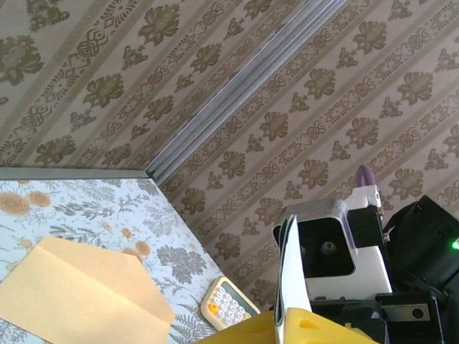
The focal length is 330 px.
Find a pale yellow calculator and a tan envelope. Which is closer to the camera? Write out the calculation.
Pale yellow calculator: pixel (227, 304), depth: about 63.5 cm
Tan envelope: pixel (77, 303), depth: about 42.1 cm
Compare the depths: 42.1 < 63.5
Closer: tan envelope
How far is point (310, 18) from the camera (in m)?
0.69
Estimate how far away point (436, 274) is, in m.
0.24
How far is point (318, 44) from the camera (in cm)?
71.3
